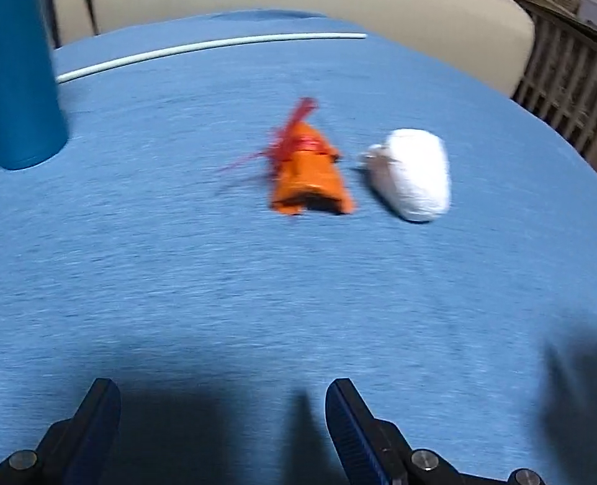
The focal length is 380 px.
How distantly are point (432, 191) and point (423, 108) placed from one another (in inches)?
8.18

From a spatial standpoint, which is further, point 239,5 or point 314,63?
point 239,5

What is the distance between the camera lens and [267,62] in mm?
382

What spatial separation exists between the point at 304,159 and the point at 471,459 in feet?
0.55

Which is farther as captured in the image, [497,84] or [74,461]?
[497,84]

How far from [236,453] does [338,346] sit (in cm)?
6.2

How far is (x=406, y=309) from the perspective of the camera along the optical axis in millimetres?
178

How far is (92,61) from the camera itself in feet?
1.11

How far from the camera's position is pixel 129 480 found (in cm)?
10.1

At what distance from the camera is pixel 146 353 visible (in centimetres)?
13.7

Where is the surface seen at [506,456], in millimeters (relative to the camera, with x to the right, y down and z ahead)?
(98, 88, 132)

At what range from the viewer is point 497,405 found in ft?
0.49

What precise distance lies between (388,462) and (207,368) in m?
0.09

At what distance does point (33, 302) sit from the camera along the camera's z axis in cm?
14.0

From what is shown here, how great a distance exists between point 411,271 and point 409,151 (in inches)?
2.61

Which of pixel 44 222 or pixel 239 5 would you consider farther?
pixel 239 5

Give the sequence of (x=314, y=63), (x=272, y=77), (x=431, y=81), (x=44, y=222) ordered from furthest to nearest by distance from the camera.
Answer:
(x=431, y=81), (x=314, y=63), (x=272, y=77), (x=44, y=222)

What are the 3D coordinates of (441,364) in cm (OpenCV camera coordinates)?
(6.7, 5.3, 16.0)

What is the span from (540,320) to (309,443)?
0.525 ft

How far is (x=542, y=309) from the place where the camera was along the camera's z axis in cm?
19.9

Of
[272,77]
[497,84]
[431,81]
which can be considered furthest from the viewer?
[497,84]

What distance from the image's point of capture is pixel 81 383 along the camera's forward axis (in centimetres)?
12.1

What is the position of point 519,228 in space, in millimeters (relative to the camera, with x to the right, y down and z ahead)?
(168, -15, 252)
